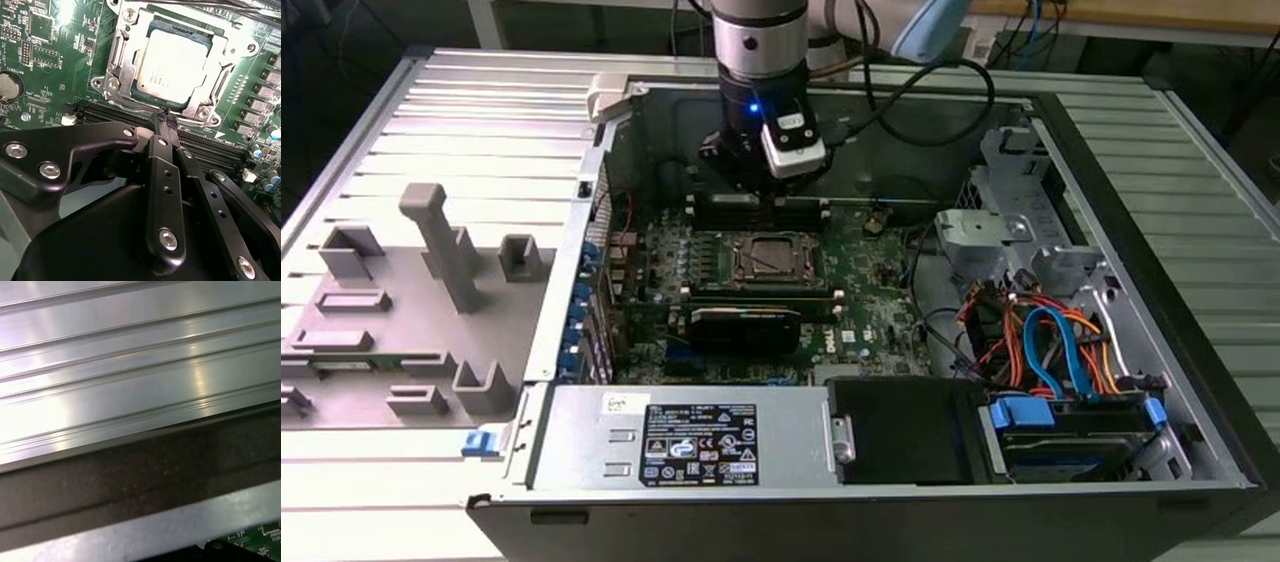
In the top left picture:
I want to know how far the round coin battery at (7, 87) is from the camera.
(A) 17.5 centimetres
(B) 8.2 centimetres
A
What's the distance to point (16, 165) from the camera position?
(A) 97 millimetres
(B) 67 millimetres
B
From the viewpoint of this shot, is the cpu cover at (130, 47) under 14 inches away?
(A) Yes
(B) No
A
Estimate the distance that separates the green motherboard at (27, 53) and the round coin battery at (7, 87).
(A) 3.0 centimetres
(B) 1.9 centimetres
A
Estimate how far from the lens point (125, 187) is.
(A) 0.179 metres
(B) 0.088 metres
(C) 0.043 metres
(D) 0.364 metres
B
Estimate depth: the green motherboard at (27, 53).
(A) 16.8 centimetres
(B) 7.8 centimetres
A
